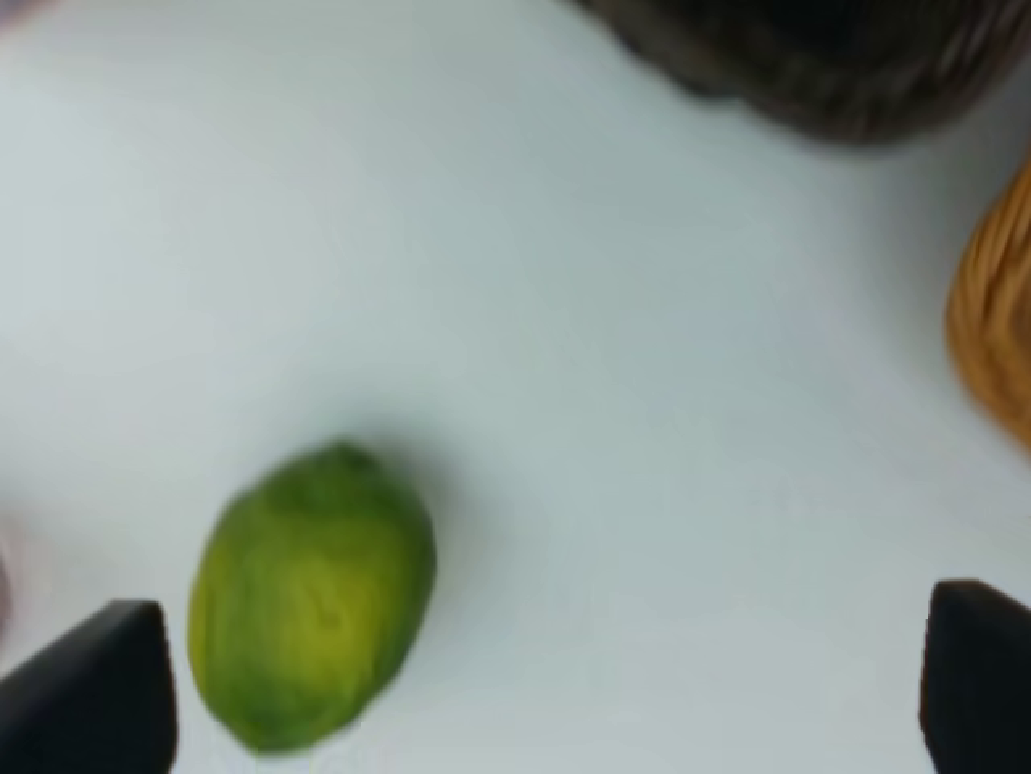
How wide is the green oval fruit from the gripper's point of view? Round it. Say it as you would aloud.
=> Seven centimetres
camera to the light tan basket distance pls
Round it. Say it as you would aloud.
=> Twenty-three centimetres
